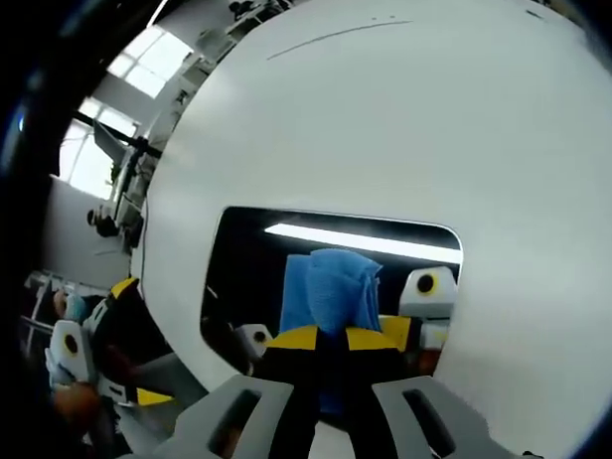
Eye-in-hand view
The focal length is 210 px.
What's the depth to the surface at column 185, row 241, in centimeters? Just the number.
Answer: 27.9
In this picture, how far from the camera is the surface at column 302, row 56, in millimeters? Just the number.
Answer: 265
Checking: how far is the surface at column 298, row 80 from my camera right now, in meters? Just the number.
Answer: 0.240
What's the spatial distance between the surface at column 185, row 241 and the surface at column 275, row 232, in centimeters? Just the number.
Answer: 18.8
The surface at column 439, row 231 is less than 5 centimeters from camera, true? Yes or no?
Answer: no
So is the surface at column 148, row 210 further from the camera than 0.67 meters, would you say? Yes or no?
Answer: no
